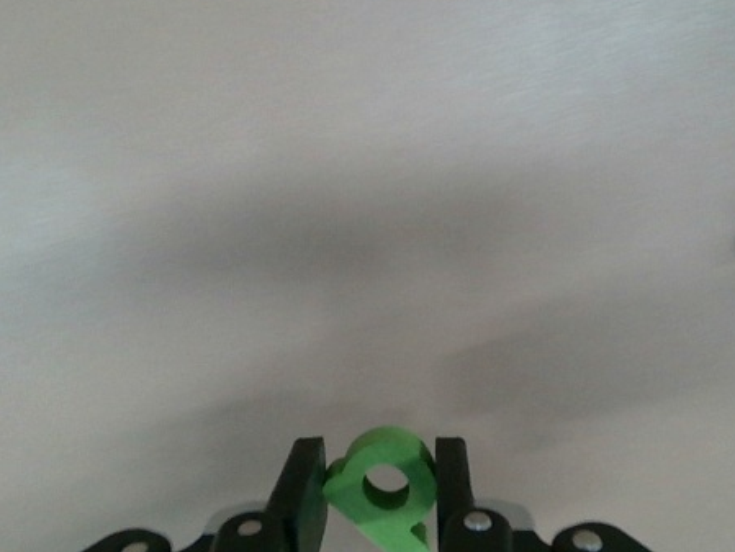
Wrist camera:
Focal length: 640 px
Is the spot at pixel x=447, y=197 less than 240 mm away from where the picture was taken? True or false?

True.

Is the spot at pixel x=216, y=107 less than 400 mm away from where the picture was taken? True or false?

True.

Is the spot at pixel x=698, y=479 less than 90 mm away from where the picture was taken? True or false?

False.

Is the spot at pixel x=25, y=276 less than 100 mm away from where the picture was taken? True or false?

False.

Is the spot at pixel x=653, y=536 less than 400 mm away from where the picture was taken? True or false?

True.

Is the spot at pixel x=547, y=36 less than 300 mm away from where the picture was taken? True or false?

True.

